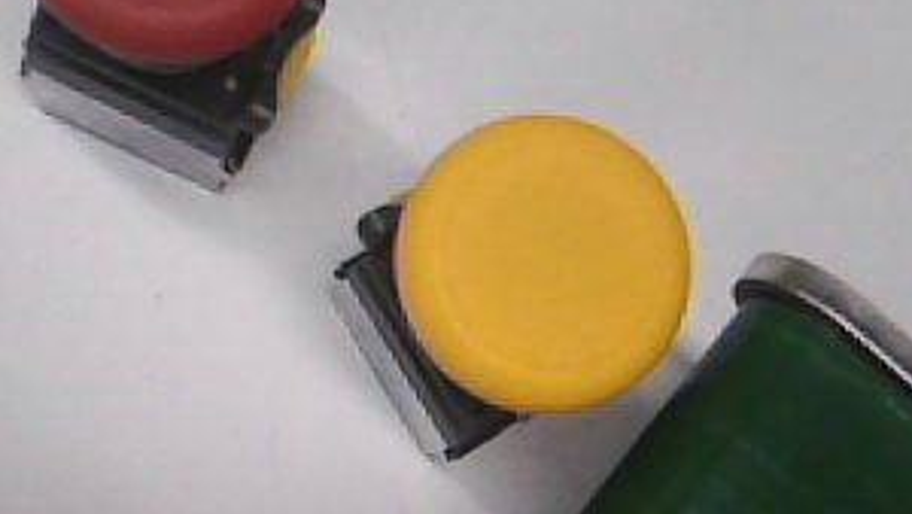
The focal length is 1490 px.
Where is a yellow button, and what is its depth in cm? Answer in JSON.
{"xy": [539, 244], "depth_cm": 19.2}
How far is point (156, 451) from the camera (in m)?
0.255
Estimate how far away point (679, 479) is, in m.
0.205
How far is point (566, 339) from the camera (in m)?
0.192
